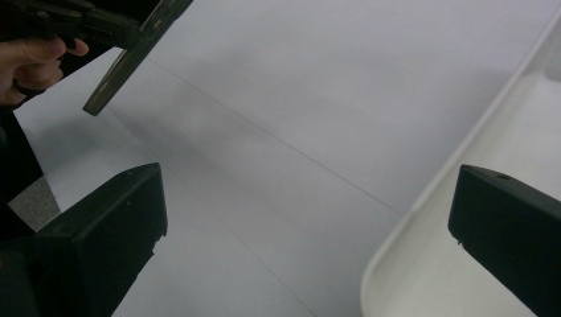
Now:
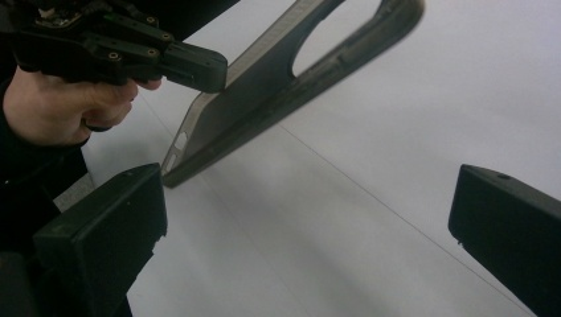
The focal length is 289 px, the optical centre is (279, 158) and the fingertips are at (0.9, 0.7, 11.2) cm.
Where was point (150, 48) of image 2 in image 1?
[74, 10]
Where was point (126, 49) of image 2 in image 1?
[53, 10]
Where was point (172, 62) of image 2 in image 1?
[93, 22]
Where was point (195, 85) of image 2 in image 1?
[113, 40]
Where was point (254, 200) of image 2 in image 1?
[186, 153]
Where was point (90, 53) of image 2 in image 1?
[21, 9]
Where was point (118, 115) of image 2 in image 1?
[49, 78]
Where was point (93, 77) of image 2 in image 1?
[24, 32]
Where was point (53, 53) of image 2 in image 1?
out of view
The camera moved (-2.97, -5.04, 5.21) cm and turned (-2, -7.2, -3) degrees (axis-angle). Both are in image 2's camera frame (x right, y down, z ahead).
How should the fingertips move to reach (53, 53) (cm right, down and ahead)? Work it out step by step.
In image 1: out of view, so can't triangulate
Depth by eye ≈ 16.9 cm
Right of the camera ≈ -13.4 cm
Down from the camera ≈ -6.2 cm
Offset = (right, down, depth) - fingertips = (-13.4, -6.2, 16.9) - (0.9, 0.7, 11.2) = (-14.3, -6.9, 5.7) cm
Would closing now pinch that exact spot? no
